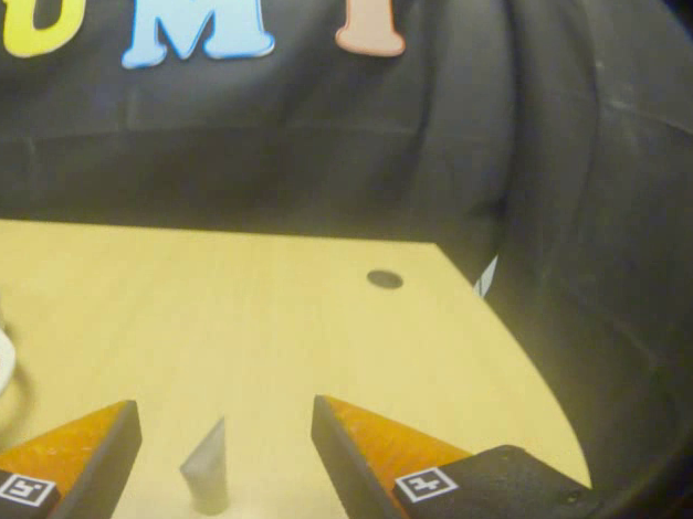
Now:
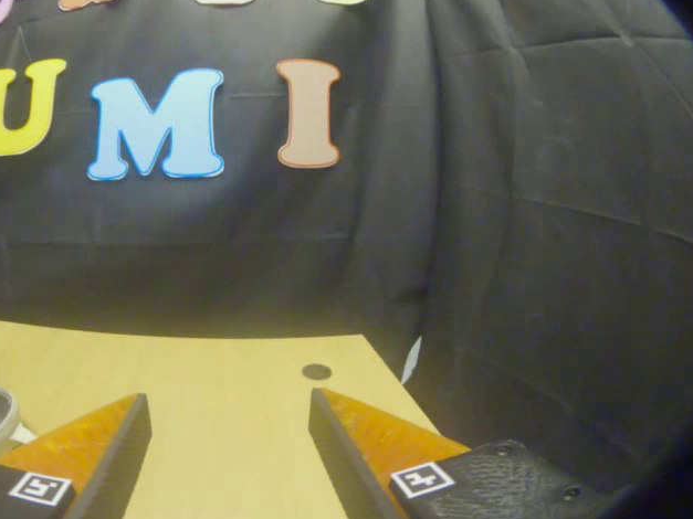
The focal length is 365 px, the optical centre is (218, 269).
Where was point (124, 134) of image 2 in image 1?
[162, 20]
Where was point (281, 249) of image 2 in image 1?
[341, 141]
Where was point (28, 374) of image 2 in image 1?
[34, 273]
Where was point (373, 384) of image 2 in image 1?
[447, 296]
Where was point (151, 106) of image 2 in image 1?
out of view
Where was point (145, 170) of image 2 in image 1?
[185, 53]
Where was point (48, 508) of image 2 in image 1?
on the gripper
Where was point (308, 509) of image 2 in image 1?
hidden
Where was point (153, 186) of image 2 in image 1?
[194, 68]
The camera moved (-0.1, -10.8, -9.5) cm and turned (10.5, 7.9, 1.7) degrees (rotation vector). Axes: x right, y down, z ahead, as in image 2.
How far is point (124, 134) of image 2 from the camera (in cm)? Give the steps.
In image 1: (162, 20)
Lens distortion: too large to triangulate
Depth ≈ 71.1 cm
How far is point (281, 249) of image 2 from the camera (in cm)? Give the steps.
In image 1: (341, 141)
Lens distortion: too large to triangulate
Depth ≈ 79.3 cm
